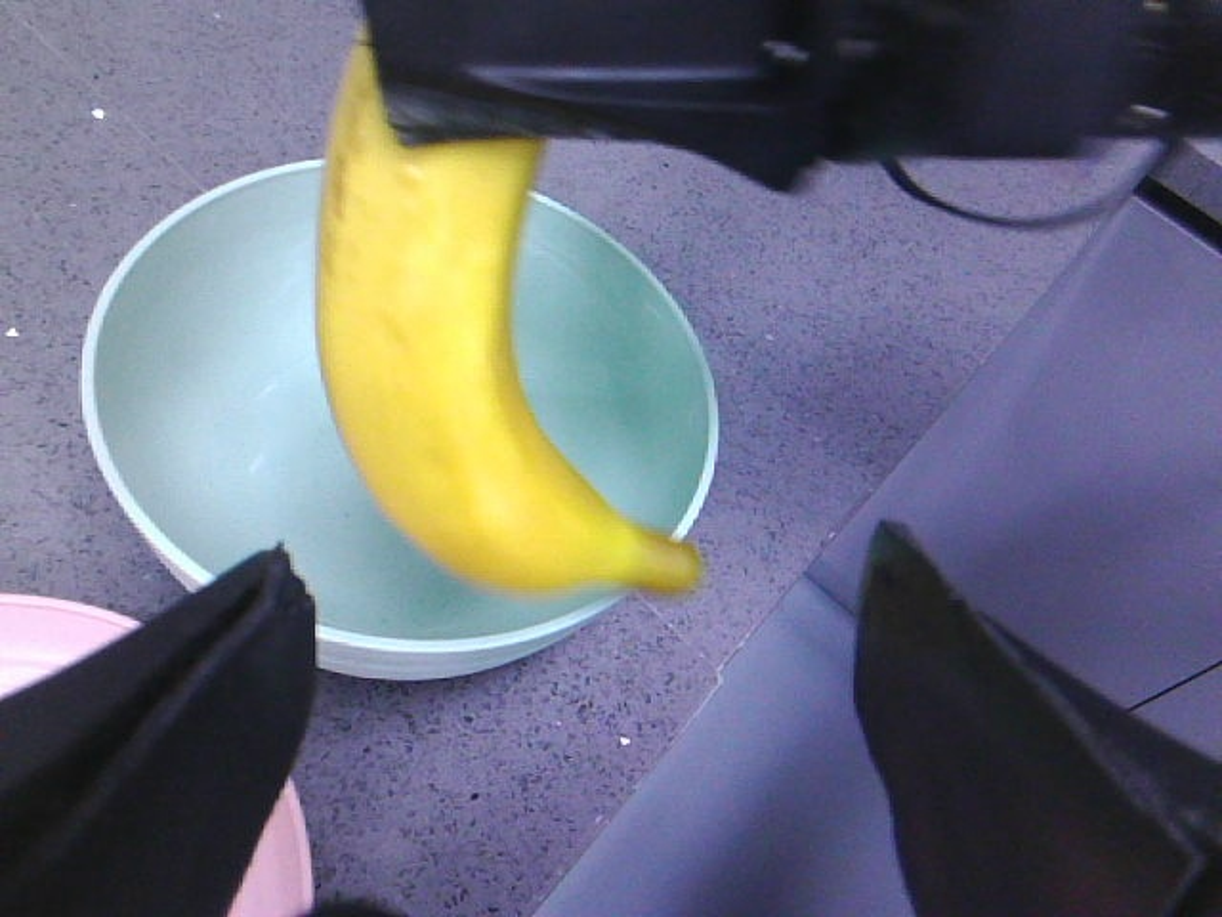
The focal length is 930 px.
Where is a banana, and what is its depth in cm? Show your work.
Pixel: (455, 459)
Opposite edges: (351, 54), (555, 589)
Apparent size = √((555 − 351)² + (589 − 54)²) = 573 px
Actual size ≈ 12.3 cm
Distance from the camera = focal length × actual size ÷ apparent size = 930 × 12.3 ÷ 573 = 20.0 cm
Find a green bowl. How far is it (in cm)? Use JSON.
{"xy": [214, 440], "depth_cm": 33.9}
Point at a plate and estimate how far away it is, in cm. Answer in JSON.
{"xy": [48, 635], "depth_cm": 29.6}
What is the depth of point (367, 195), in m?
0.176
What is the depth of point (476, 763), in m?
0.326
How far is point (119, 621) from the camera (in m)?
0.296
